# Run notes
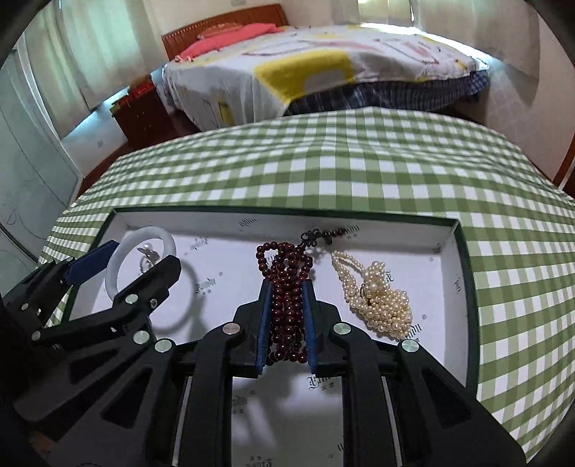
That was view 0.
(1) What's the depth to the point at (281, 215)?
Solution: about 14.9 centimeters
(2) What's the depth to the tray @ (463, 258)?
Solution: about 10.4 centimeters
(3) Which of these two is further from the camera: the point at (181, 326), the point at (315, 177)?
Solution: the point at (315, 177)
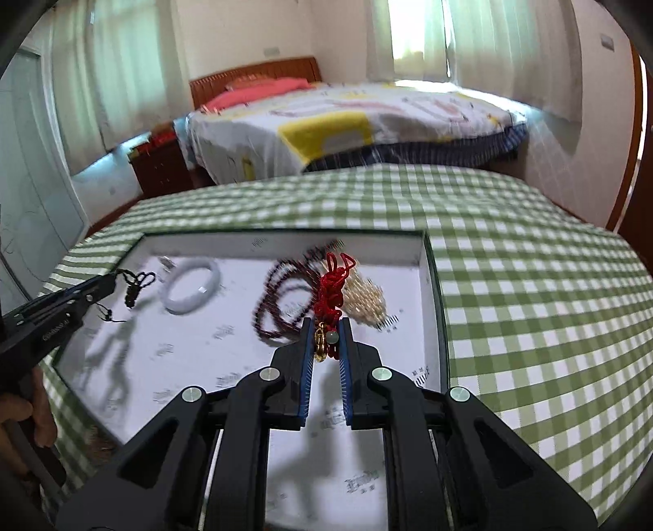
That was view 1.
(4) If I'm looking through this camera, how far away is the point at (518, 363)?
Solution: about 13.1 centimeters
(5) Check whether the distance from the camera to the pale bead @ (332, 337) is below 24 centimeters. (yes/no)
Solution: yes
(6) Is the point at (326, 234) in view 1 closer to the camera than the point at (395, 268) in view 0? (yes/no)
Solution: no
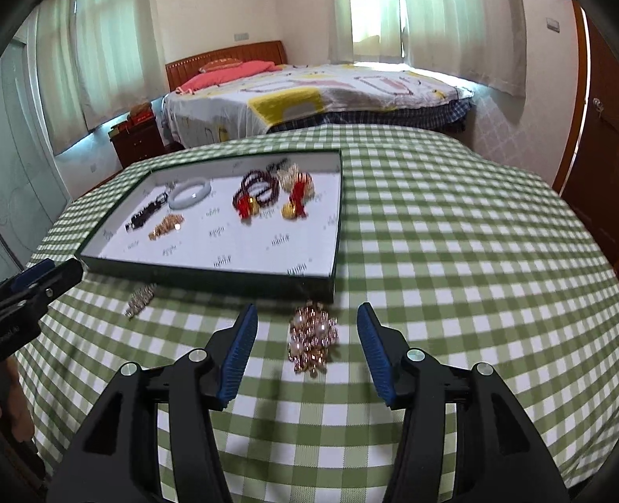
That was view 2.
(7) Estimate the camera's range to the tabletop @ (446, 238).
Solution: about 21.8 centimeters
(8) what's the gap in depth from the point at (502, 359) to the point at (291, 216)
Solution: about 12.7 centimeters
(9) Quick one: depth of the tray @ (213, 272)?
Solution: about 16.8 centimeters
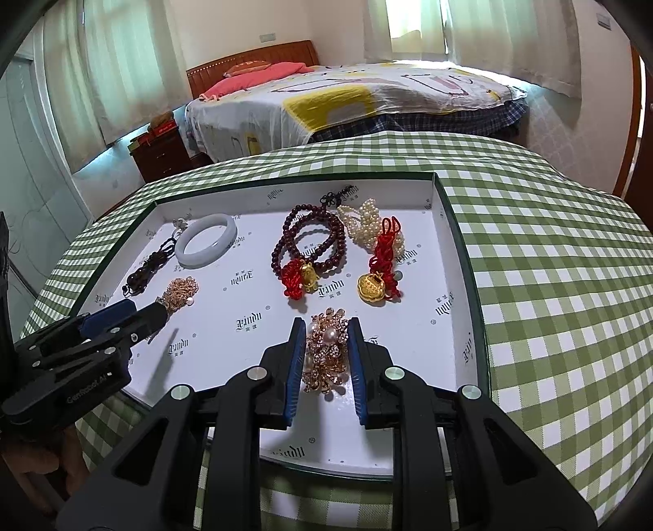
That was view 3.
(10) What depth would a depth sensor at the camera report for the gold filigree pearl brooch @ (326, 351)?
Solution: about 12.5 centimeters
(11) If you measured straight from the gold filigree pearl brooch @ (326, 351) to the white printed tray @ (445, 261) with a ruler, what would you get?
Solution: about 10.2 centimeters
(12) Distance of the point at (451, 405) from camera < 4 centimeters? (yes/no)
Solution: no
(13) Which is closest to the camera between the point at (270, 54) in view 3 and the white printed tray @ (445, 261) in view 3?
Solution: the white printed tray @ (445, 261) in view 3
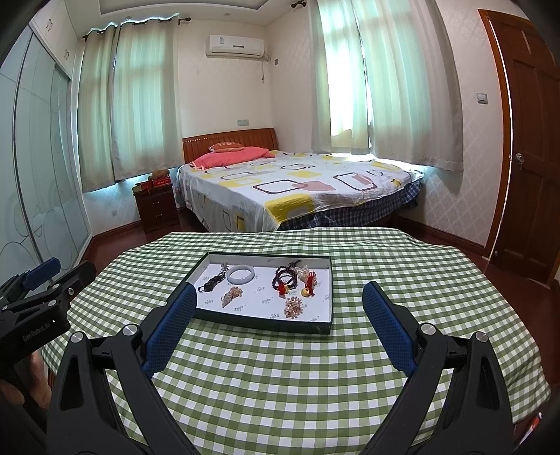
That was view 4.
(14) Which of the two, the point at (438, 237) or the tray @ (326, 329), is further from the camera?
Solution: the point at (438, 237)
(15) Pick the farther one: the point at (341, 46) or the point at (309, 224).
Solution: the point at (341, 46)
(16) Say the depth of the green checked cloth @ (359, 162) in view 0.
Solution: about 19.6 centimeters
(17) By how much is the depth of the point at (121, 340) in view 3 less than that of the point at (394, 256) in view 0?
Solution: 4.5 centimeters
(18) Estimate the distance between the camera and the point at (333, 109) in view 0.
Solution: about 42.1 centimeters
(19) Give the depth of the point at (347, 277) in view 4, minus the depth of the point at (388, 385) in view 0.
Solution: 42.2 centimeters
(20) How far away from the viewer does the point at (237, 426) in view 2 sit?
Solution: about 12.0 centimeters
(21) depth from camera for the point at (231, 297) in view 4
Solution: about 44.3 centimeters
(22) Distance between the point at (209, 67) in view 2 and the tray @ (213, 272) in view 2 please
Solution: about 239.9 centimeters
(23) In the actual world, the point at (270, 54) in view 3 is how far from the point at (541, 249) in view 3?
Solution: about 277.6 centimeters
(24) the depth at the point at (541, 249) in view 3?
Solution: about 15.9 centimeters
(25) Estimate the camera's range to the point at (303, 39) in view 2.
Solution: about 183.8 centimeters
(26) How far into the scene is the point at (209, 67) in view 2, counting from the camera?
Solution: about 161.5 centimeters
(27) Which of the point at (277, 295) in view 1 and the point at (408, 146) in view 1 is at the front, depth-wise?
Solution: the point at (277, 295) in view 1
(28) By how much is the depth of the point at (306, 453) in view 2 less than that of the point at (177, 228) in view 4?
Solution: 206.0 centimeters
